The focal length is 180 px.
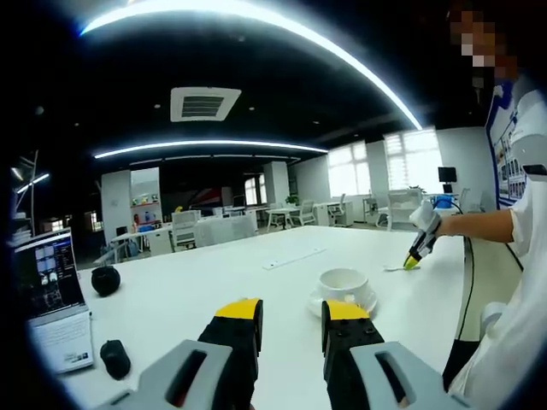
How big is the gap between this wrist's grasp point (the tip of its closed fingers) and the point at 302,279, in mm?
401

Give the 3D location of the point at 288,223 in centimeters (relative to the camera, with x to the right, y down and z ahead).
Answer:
(1.1, 10.1, 445.5)

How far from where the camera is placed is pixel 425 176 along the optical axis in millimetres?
3421

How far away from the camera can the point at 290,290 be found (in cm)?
44.1

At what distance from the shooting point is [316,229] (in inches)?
49.53

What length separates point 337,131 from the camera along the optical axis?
4059mm

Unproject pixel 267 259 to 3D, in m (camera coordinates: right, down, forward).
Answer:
(-0.084, 0.161, 0.715)

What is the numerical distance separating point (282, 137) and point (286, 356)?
15.162 ft

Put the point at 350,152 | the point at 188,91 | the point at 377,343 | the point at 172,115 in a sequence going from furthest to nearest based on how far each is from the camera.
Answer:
1. the point at 350,152
2. the point at 172,115
3. the point at 188,91
4. the point at 377,343

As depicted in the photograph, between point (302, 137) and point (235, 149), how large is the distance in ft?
6.154

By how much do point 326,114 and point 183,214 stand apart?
3.255 metres

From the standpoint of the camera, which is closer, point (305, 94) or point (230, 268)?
point (230, 268)

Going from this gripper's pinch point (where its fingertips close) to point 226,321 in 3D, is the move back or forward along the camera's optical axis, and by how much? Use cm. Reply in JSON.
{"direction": "back", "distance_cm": 4.5}

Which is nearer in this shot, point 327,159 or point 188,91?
point 188,91

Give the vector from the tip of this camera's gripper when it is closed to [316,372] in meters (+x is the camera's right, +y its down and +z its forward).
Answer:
(0.042, 0.160, 0.055)

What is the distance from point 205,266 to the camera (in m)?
0.674

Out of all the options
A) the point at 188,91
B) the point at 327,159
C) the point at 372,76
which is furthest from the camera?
the point at 327,159

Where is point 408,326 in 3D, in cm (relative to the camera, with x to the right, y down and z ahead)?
(21.1, 18.9, 22.3)

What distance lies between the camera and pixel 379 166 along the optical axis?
4.430m

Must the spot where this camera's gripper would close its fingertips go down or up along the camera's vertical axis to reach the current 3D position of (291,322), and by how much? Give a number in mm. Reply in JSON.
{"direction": "down", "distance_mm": 149}

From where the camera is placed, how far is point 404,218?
5.867ft

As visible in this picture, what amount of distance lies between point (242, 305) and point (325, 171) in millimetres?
6209

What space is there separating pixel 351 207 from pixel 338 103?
315.8 cm

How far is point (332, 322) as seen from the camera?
0.267 ft

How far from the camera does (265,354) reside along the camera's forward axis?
224 millimetres

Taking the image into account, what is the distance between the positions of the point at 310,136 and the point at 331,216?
222.6 centimetres
